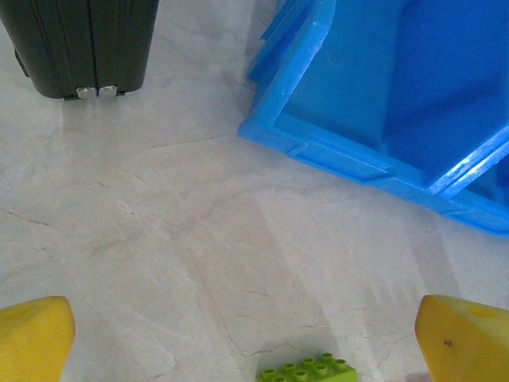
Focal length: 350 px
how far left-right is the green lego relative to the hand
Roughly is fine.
0.06m to the right.

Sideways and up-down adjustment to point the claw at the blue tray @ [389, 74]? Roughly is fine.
0.14m to the right / 0.02m up.

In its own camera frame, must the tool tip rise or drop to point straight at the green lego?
Down.

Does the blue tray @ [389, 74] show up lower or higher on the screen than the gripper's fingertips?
Higher.

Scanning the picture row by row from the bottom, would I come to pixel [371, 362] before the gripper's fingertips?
Yes.

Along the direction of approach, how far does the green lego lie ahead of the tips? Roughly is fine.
0.08m.

